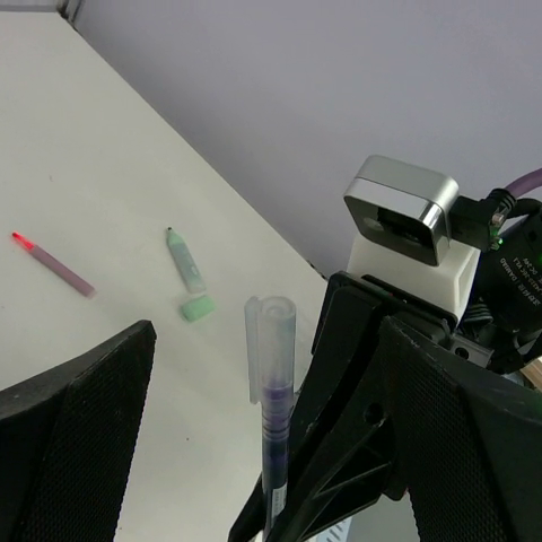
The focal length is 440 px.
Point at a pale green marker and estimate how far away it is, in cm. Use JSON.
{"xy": [188, 268], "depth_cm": 59.0}
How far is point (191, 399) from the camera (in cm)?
49.1
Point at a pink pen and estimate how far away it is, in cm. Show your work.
Location: (72, 279)
Edge pixels: (12, 233), (93, 295)
Apparent size = √((93 − 12)² + (295 − 233)²) = 102 px
True size ≈ 10.5 cm
Depth = focal length × true size / apparent size = 440 × 10.5 / 102 = 45.3 cm
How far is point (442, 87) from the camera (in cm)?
65.3
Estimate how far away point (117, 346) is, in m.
0.116
